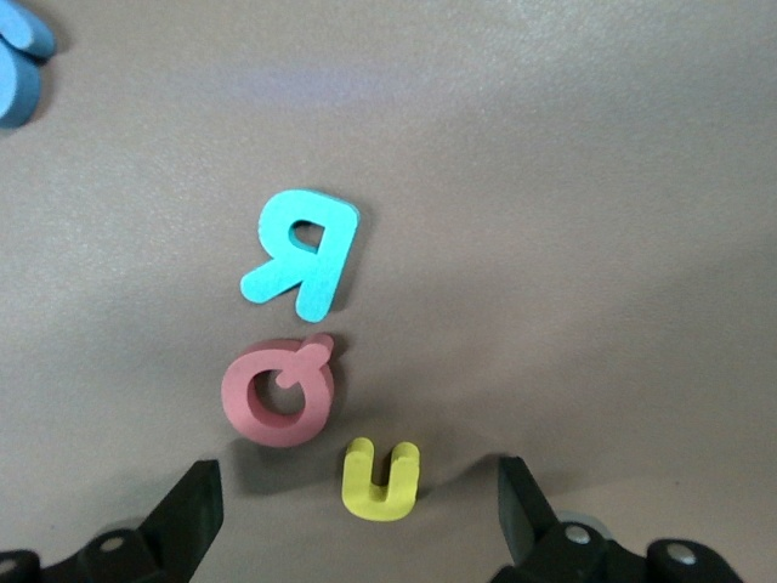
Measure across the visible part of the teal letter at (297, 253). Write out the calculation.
Physical size ≈ 2.8 cm
Edges: (285, 290), (318, 192)
Apparent size = √((318 − 285)² + (290 − 192)²) = 103 px
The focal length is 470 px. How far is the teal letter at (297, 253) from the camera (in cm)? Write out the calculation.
Depth = focal length × physical size ÷ apparent size = 470 × 2.8 ÷ 103 = 12.8 cm
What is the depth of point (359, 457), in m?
0.143
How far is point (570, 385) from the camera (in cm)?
14.2
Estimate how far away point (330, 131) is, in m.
0.127
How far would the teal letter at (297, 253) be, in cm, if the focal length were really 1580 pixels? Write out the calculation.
Depth = focal length × physical size ÷ apparent size = 1580 × 2.8 ÷ 103 = 43.0 cm
